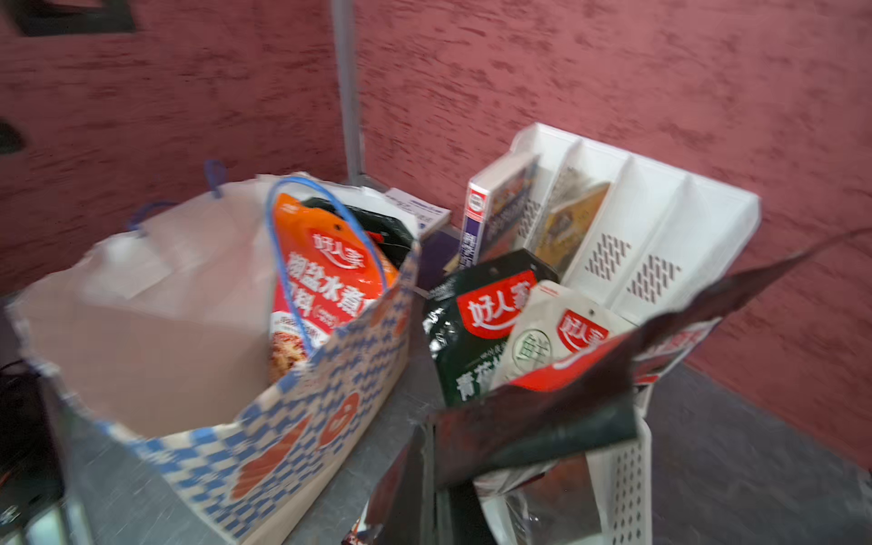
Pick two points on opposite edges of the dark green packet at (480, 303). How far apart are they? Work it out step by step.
True size ≈ 15.7 cm
Edge pixels: (437, 371), (516, 250)
Apparent size = √((516 − 437)² + (371 − 250)²) = 145 px
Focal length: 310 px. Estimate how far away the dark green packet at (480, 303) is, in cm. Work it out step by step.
Depth = focal length × true size / apparent size = 310 × 15.7 / 145 = 33.6 cm
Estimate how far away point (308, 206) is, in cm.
35.4
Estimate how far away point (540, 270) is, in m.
0.370
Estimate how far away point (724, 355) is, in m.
0.521
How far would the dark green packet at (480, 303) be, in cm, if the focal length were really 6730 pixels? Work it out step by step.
Depth = focal length × true size / apparent size = 6730 × 15.7 / 145 = 728.7 cm
